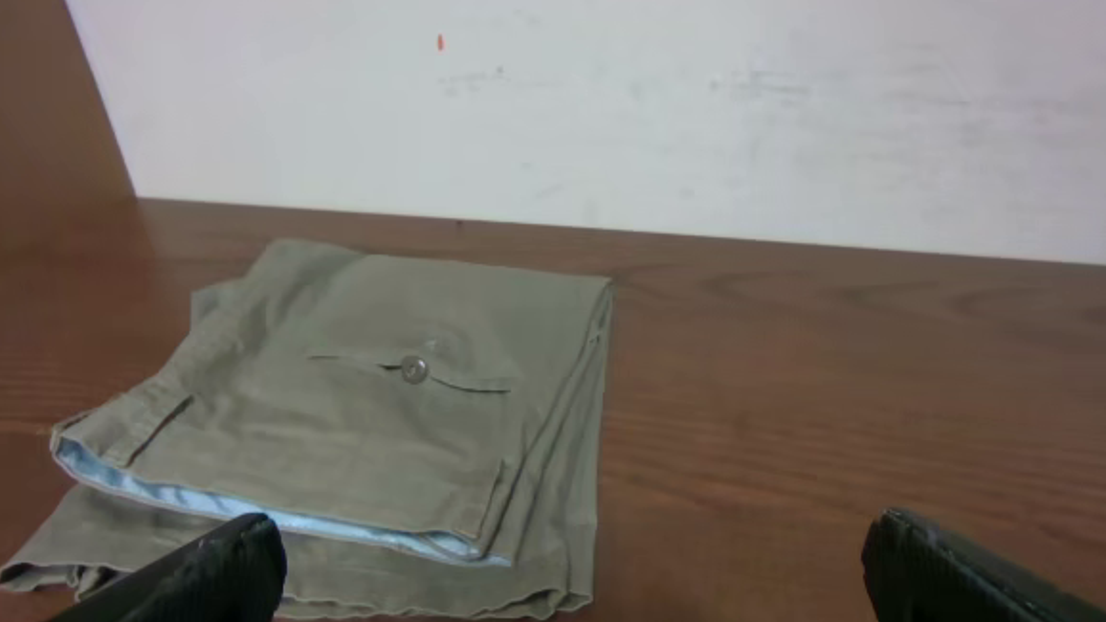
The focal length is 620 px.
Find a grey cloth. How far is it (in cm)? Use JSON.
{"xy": [416, 473], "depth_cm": 29.8}
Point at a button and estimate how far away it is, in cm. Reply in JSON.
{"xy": [412, 364], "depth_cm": 37.0}
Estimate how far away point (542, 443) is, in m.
0.329
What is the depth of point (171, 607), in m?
0.070
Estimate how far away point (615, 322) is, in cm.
46.6
